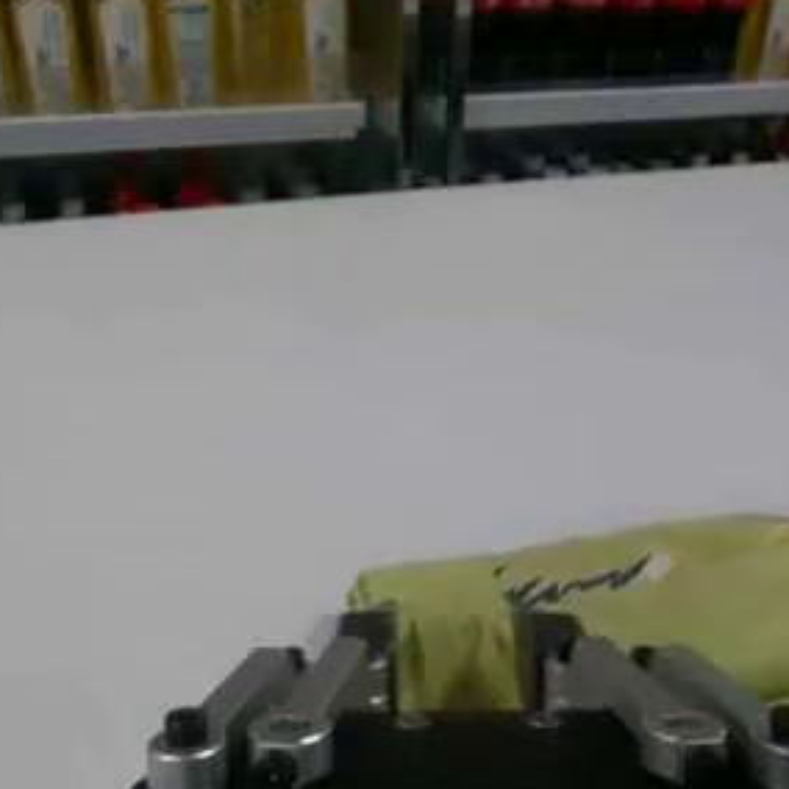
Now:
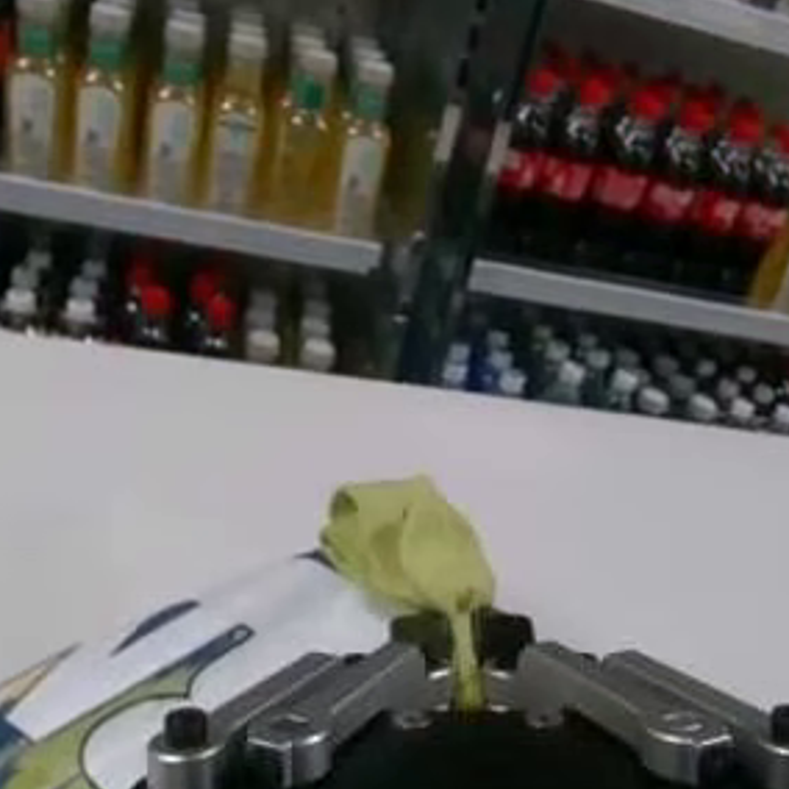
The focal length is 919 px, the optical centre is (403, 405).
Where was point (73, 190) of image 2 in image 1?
[35, 120]
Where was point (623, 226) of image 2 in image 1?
[599, 25]
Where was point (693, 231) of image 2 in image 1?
[668, 14]
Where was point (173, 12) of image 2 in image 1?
out of view
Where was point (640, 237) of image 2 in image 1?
[617, 33]
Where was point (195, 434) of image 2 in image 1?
[303, 268]
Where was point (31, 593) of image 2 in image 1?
[228, 426]
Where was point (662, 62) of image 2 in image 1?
out of view
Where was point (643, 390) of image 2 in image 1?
hidden
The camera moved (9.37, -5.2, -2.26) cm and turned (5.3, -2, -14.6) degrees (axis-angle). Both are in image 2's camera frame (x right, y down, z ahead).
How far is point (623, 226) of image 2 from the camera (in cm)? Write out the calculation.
Same point in image 1: (599, 25)
Lens distortion: small
Corrected for the turn = (599, 25) rotated by (-5.3, 2, 14.6) degrees = (703, 181)
Disparity in x = 703 − 623 = 80 px
Pixels from centre = 703 − 403 = 300 px
Depth = (focal length × move right − pixels from centre × move ahead) / disparity = (919 × 9.37 − 300 × (-2.26)) / 80 = (8611.03 − (-678)) / 80 = 9289.03 / 80 = 116.1 cm
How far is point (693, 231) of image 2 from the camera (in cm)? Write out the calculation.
Same point in image 1: (668, 14)
Lens distortion: small
Corrected for the turn = (668, 14) rotated by (-5.3, 2, 14.6) degrees = (772, 187)
Disparity in x = 772 − 693 = 79 px
Pixels from centre = 772 − 403 = 369 px
Depth = (focal length × move right − pixels from centre × move ahead) / disparity = (919 × 9.37 − 369 × (-2.26)) / 79 = (8611.03 − (-833.94)) / 79 = 9444.97 / 79 = 119.6 cm
